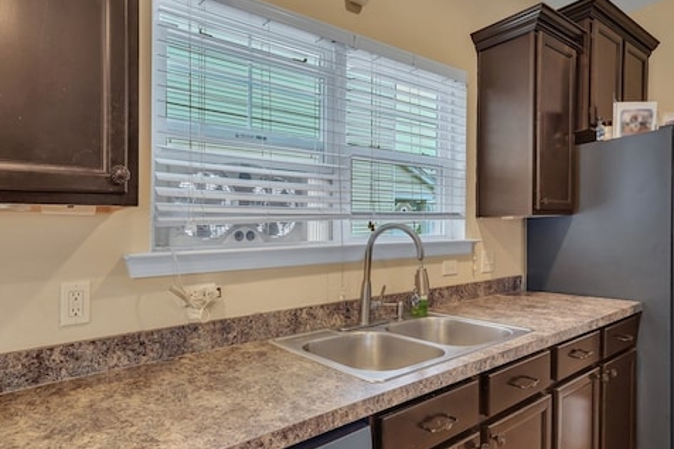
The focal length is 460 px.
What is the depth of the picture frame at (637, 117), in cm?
238.5
